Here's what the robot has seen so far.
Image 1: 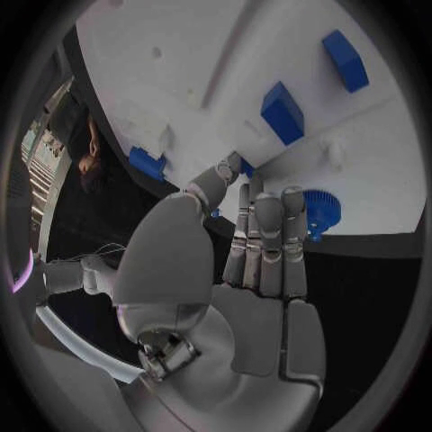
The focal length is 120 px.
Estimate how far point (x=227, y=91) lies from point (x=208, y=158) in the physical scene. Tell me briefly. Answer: Point (x=208, y=158) and point (x=227, y=91) sit about 7.9 centimeters from each other.
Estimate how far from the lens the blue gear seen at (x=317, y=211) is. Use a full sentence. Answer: The z-distance from the camera to the blue gear seen at (x=317, y=211) is 10.0 centimeters.
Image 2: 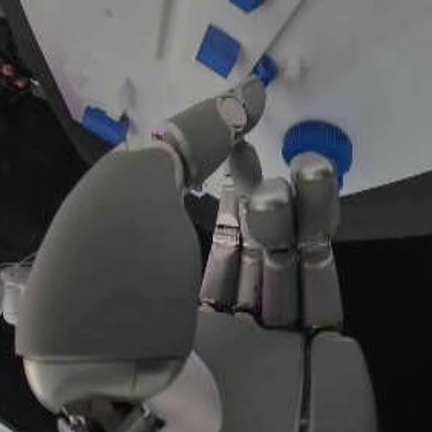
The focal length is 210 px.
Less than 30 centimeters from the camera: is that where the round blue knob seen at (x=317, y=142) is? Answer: yes
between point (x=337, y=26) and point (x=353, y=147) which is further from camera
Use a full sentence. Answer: Given point (x=337, y=26) and point (x=353, y=147), the farther one from the lens is point (x=353, y=147).
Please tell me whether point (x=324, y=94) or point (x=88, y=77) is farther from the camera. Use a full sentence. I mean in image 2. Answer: Between point (x=324, y=94) and point (x=88, y=77), the greater distance from the camera belongs to point (x=88, y=77).
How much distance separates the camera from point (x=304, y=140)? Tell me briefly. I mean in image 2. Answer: The distance from the camera to point (x=304, y=140) is 15.2 centimeters.
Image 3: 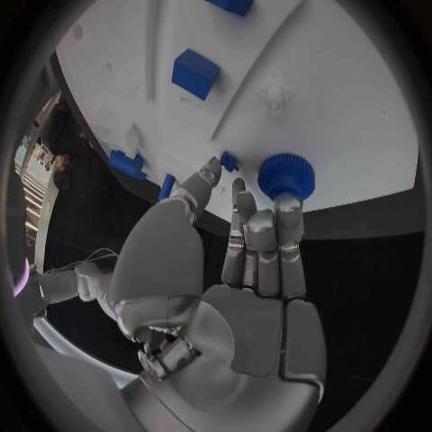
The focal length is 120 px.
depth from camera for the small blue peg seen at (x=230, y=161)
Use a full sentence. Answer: The camera sees the small blue peg seen at (x=230, y=161) at a depth of 11.8 centimeters.
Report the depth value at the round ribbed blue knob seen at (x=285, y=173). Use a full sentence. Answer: The depth of the round ribbed blue knob seen at (x=285, y=173) is 9.8 centimeters.
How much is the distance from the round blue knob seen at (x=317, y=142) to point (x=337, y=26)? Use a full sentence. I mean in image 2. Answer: Measured in 3D, the distance from the round blue knob seen at (x=317, y=142) to point (x=337, y=26) is 7.4 centimeters.
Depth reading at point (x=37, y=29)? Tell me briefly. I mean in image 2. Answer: The distance between the lens and point (x=37, y=29) is 13.1 centimeters.
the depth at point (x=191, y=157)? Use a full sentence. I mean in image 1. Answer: Relative to the camera, point (x=191, y=157) sits at a depth of 15.8 centimeters.
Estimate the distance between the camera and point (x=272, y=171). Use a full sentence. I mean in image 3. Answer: Relative to the camera, point (x=272, y=171) sits at a depth of 10.6 centimeters.
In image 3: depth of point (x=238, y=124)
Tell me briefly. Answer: The range from the camera to point (x=238, y=124) is 9.1 centimeters.
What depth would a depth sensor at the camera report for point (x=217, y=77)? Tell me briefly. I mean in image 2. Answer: Along the camera's viewing axis, point (x=217, y=77) is 13.9 centimeters out.
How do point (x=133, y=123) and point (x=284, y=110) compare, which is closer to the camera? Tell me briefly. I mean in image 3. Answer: Depth-wise, of point (x=133, y=123) and point (x=284, y=110), the nearer is point (x=284, y=110).
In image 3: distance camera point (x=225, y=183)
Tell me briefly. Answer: The scene depth at point (x=225, y=183) is 17.5 centimeters.
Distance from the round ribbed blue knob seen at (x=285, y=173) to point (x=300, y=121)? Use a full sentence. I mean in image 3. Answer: The distance from point (x=300, y=121) to the round ribbed blue knob seen at (x=285, y=173) is 4.1 centimeters.
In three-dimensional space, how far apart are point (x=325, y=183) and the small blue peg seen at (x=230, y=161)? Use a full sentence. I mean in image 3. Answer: The small blue peg seen at (x=230, y=161) lies at a distance from point (x=325, y=183) of about 10.6 centimeters.
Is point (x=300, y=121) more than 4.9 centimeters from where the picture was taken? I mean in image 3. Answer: yes
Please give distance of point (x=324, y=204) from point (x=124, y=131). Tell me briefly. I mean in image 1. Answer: The estimated distance from point (x=124, y=131) to point (x=324, y=204) is 24.4 centimeters.
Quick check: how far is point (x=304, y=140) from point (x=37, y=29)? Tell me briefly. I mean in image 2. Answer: The distance from point (x=304, y=140) to point (x=37, y=29) is 28.1 centimeters.
